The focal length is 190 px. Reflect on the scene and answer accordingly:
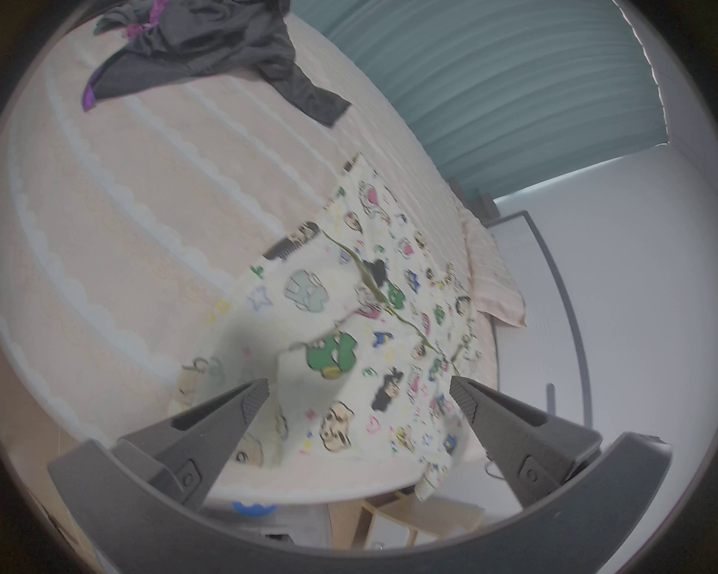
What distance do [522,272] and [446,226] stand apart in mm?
670

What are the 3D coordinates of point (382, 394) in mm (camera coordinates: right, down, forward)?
(31, 133, 222)

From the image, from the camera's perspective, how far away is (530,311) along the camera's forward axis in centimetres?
78.9

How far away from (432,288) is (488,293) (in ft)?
1.614

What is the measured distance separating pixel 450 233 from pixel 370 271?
2.081 ft

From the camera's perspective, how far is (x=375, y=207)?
29.7 centimetres

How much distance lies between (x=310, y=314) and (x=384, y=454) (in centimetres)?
19.8

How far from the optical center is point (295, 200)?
0.205 m

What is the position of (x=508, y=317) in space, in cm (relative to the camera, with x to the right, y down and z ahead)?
(72.7, 14.6, 78.0)

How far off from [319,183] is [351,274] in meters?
0.132

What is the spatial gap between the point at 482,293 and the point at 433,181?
55.3cm

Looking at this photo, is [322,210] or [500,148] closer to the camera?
[322,210]

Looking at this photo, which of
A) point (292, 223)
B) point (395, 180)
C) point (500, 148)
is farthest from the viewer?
point (500, 148)

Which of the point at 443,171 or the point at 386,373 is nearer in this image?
the point at 386,373

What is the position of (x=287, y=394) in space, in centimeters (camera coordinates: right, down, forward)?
(-5.8, 8.9, 14.2)

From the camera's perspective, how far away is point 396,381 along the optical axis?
0.243 meters

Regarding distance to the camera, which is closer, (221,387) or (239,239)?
(221,387)

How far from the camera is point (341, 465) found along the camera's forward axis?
15.5 centimetres

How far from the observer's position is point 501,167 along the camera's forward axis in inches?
46.56

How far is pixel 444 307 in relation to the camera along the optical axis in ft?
1.400

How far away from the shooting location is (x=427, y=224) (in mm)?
524

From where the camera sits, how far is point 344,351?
192 mm

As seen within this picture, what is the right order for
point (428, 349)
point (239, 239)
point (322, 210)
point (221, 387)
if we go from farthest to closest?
point (428, 349)
point (322, 210)
point (239, 239)
point (221, 387)
